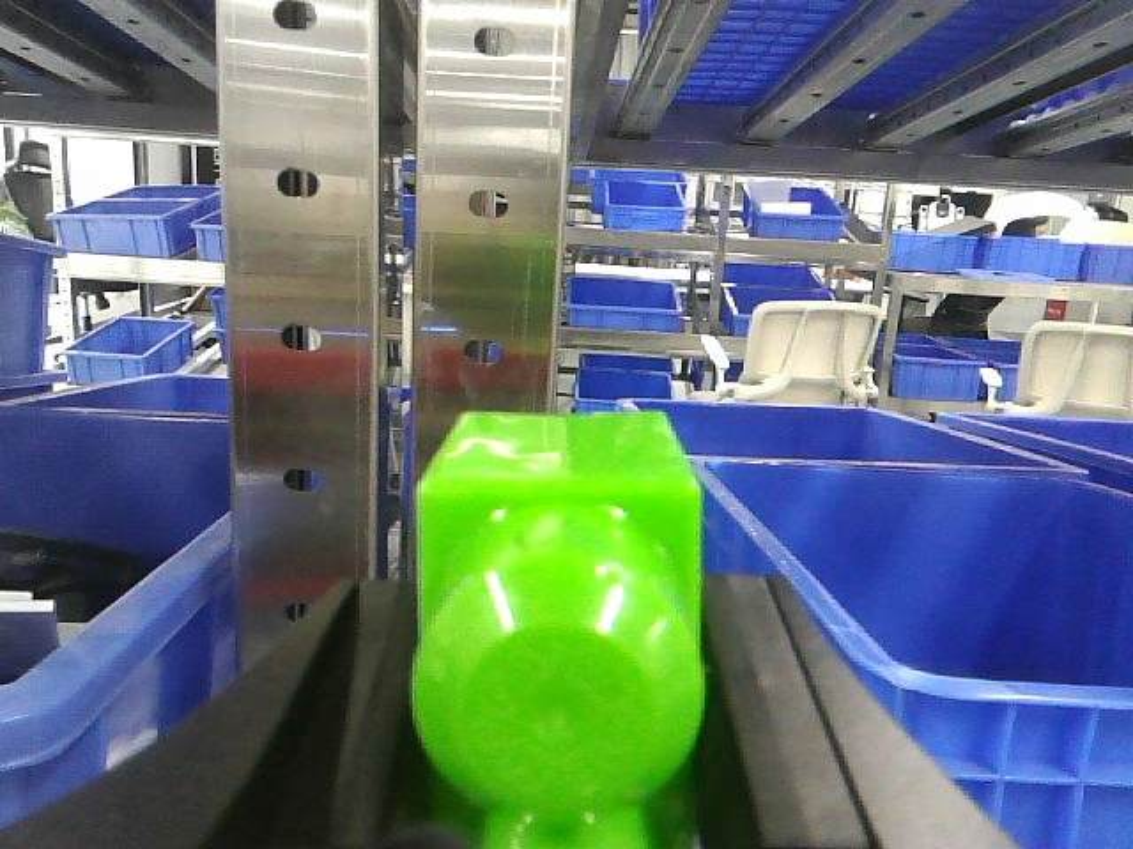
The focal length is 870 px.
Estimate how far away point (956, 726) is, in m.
0.277
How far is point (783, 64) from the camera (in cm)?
81.0
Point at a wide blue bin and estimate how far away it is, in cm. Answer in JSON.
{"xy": [919, 584], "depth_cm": 67.2}
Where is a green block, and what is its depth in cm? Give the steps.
Position in the image: (558, 512)
Opposite edges: (419, 620), (700, 617)
Apparent span = √((700 − 419)² + (620 − 617)²) = 281 px
Real span ≈ 3.0 cm
Distance from the camera = focal length × real span / apparent span = 870 × 3.0 / 281 = 9.3 cm
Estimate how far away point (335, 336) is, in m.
0.267
